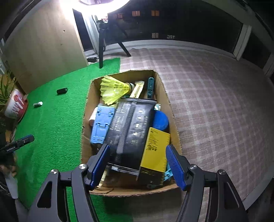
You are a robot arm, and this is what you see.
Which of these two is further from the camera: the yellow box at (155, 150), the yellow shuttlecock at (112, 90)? the yellow shuttlecock
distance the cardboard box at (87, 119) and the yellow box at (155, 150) about 14.3 centimetres
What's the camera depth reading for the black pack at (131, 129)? about 17.0 centimetres
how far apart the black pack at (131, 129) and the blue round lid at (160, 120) about 5.7 centimetres
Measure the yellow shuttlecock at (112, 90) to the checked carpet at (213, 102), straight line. about 28.7 centimetres
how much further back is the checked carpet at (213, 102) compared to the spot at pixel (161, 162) about 10.3 centimetres
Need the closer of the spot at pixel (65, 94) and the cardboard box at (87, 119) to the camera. the cardboard box at (87, 119)
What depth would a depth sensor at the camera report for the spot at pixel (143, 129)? about 16.9 centimetres
